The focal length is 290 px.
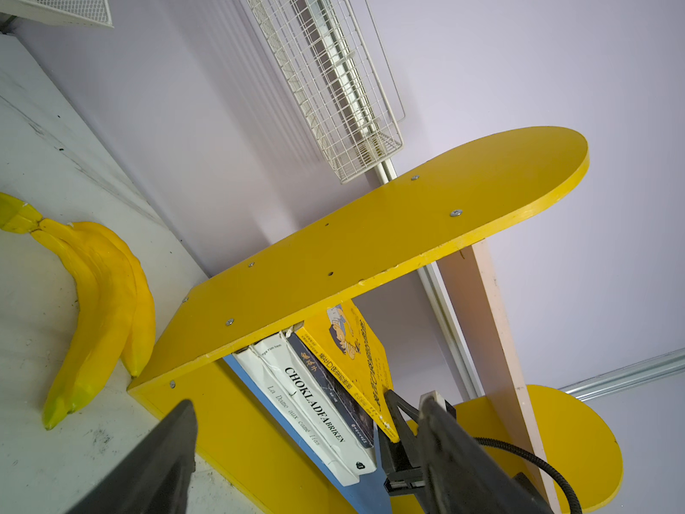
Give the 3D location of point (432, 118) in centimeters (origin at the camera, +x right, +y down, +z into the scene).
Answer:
(14.3, -21.3, 49.0)

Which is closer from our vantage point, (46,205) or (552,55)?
(46,205)

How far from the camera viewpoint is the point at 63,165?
1.129 ft

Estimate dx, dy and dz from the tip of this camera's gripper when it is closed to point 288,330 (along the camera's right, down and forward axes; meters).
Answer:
(-0.046, 0.020, 0.193)

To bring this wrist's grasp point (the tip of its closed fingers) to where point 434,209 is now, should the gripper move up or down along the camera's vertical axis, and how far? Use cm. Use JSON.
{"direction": "up", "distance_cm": 9.6}

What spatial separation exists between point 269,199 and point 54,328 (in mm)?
349

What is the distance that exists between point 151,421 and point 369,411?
264mm

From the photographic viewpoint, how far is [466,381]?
2.463ft

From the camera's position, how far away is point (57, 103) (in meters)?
0.371

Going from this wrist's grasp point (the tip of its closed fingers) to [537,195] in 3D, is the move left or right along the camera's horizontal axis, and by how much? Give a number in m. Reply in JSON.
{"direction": "right", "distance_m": 0.168}

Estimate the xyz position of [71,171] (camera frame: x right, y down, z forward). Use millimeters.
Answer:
(-368, -108, 352)

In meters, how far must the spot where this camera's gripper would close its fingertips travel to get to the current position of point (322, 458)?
0.353

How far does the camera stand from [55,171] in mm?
330

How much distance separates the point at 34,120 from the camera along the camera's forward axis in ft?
1.080

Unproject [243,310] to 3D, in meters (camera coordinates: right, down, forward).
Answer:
(-0.120, 0.060, 0.334)

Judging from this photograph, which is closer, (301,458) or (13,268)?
(13,268)

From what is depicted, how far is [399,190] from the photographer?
1.292 feet

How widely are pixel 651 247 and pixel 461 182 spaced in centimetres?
58.2

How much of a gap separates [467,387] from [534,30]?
2.261 ft

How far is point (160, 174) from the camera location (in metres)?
0.489

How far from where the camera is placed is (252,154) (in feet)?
1.613

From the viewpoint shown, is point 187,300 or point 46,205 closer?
point 46,205

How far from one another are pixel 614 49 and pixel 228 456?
80.2 cm

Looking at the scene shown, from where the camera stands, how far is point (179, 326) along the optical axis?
15.09 inches

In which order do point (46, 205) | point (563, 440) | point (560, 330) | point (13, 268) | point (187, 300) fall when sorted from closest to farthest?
point (13, 268)
point (46, 205)
point (187, 300)
point (563, 440)
point (560, 330)

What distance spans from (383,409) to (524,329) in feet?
1.663

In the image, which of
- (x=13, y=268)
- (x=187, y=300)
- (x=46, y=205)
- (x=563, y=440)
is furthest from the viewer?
(x=563, y=440)
